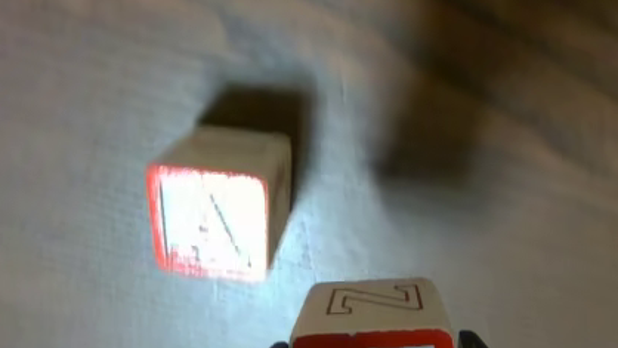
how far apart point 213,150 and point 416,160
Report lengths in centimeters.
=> The vector from point 213,150 to point 416,160 has a length of 5.6 centimetres.
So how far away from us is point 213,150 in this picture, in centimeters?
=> In this image, the depth of point 213,150 is roughly 12.8 centimetres.
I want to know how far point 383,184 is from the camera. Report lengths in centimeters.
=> The distance from the camera to point 383,184 is 14.1 centimetres.
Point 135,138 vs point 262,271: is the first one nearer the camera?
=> no
